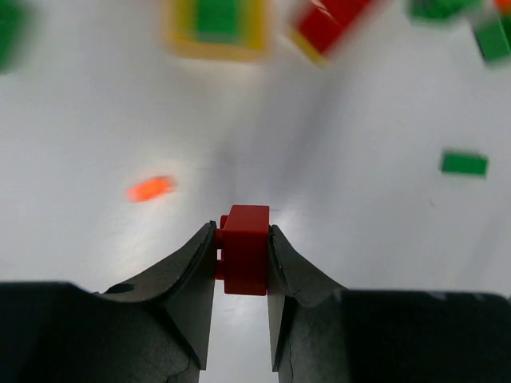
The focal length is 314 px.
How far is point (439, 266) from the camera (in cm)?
25.0
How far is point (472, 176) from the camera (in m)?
0.239
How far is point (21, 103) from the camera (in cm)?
20.2
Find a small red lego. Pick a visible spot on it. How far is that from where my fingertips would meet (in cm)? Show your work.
Where the fingertips would meet: pixel (242, 230), depth ≈ 14.9 cm
Small red lego: pixel (245, 249), depth ≈ 13.1 cm
Forward = object depth - fingertip depth = 13.1 - 14.9 = -1.8 cm
Right of the fingertips ≈ 0.2 cm
Down from the fingertips ≈ 0.6 cm
Total distance = √(forward² + right² + down²) = √((-1.8)² + 0.2² + 0.6²) = 1.9 cm
